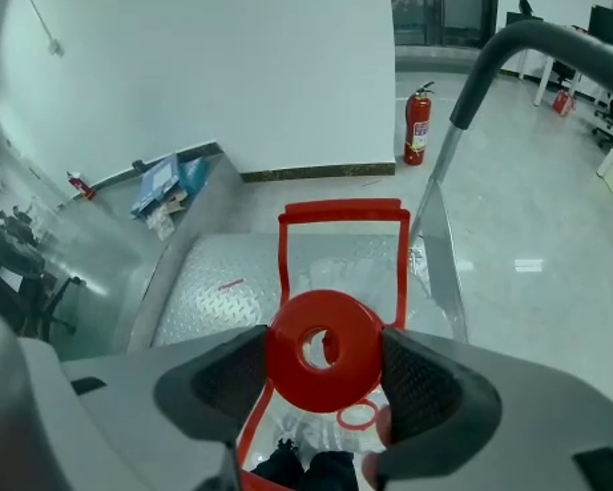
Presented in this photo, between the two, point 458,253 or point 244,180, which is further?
point 244,180

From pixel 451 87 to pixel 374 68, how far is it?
1806mm

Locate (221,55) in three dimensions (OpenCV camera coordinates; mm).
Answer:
(-405, -826, 650)

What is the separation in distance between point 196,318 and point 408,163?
1.352m

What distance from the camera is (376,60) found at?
1.936ft

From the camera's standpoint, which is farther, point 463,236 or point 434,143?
point 434,143

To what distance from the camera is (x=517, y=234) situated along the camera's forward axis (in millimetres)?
668

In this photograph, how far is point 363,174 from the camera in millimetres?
1111

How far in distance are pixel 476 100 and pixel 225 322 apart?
0.893 meters

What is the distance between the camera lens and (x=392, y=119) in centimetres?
79.3

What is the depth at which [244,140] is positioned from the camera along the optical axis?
1.060 meters

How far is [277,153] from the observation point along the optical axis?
1.104 metres

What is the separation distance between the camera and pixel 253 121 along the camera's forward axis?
0.950 metres

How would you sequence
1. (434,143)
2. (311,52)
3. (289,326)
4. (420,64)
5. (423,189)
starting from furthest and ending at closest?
1. (420,64)
2. (434,143)
3. (423,189)
4. (311,52)
5. (289,326)

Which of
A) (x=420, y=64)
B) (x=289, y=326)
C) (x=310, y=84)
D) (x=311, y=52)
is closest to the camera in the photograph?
(x=289, y=326)

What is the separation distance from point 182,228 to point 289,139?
717mm

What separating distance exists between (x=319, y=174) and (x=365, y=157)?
0.297 meters

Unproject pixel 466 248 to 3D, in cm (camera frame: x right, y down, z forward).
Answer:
(70.7, 2.3, 73.7)

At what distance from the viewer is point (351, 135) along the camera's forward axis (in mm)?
916

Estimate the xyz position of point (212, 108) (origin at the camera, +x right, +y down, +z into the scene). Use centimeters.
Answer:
(-52.3, -71.7, 90.2)

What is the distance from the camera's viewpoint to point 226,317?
70.9 centimetres

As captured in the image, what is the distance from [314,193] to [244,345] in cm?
112.5

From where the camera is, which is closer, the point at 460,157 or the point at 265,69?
the point at 265,69
